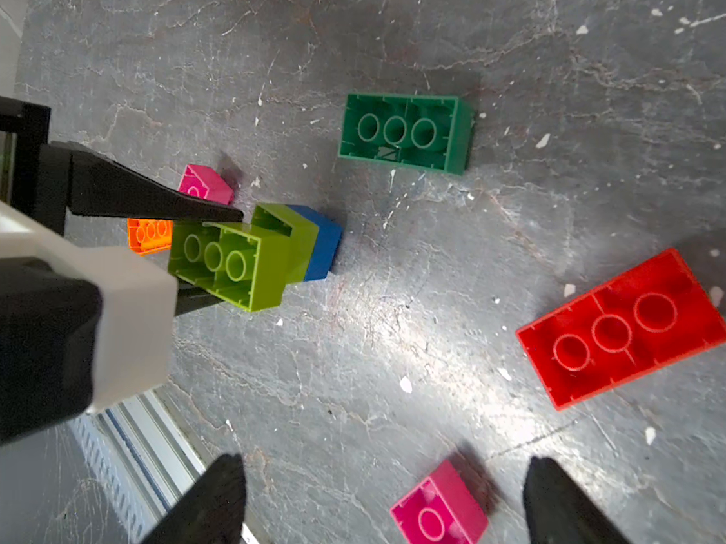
To line the tool tip up with the pink brick at pixel x=437, y=517, do you move up or down in the image? Return JSON.
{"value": "down"}
Which would be closer to the fingertips, the blue brick at pixel x=323, y=248 or the red brick at pixel x=621, y=329? Return JSON.
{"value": "red brick"}
quick check: the pink brick at pixel x=437, y=517 left or right of the tool tip
Return JSON.
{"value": "right"}
